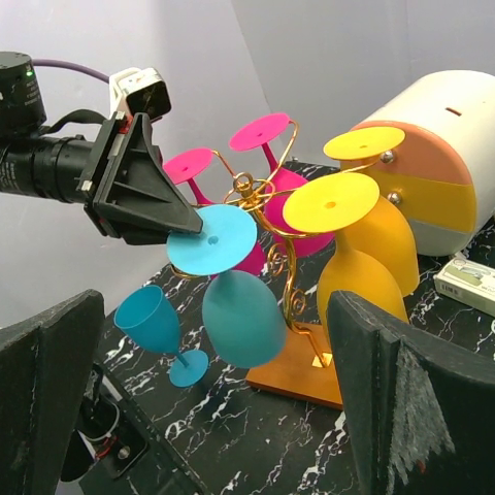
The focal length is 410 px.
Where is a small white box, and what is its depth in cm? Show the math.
Position in the image: (483, 290)
Opposite edges: (477, 309), (492, 268)
Apparent span = sqrt((492 - 477)^2 + (309 - 268)^2) = 44 px
Real span ≈ 6.1 cm
Distance from the camera = focal length * real span / apparent span = 410 * 6.1 / 44 = 56.8 cm
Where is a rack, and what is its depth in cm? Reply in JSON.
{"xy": [267, 196], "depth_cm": 40.0}
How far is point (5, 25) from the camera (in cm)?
68.8
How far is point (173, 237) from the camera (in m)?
0.34
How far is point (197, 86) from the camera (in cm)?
93.5
